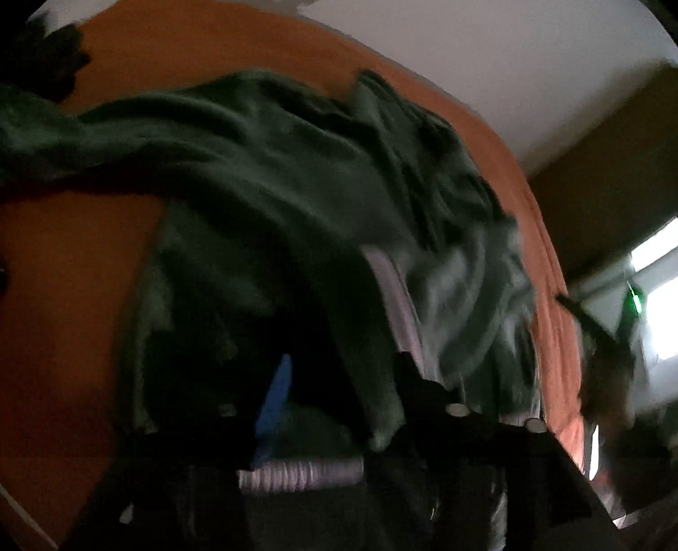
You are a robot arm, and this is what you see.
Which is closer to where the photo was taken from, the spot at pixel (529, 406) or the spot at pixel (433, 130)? the spot at pixel (529, 406)
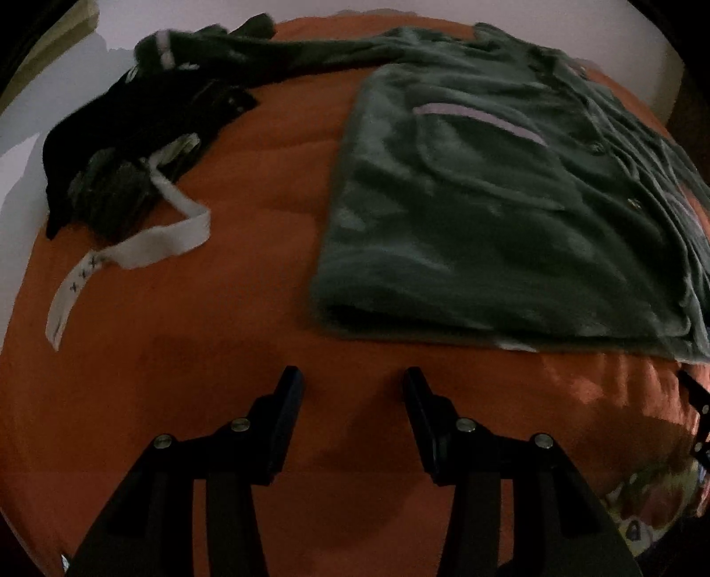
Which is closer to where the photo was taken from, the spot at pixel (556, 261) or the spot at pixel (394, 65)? the spot at pixel (556, 261)
